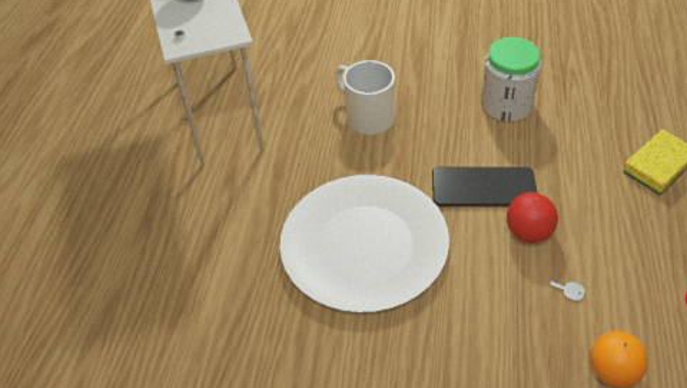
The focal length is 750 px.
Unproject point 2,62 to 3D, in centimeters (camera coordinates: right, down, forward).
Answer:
(-60.5, -23.5, 136.4)

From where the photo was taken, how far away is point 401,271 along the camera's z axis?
102.2cm

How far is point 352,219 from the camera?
3.560 feet

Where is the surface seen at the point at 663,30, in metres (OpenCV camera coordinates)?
(0.596, -0.303, 1.336)

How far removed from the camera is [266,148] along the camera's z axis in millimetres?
1193

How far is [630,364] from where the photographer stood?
85.8 centimetres

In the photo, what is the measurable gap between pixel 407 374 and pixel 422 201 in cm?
26.5

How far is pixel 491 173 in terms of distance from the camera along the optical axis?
1.12 m

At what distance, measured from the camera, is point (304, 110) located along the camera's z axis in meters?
1.24

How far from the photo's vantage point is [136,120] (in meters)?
1.25

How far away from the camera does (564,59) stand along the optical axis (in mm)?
1297

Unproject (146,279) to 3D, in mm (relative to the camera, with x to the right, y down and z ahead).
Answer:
(-265, 116, 1044)

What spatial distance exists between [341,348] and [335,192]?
0.25 meters

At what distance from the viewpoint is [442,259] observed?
3.333 feet
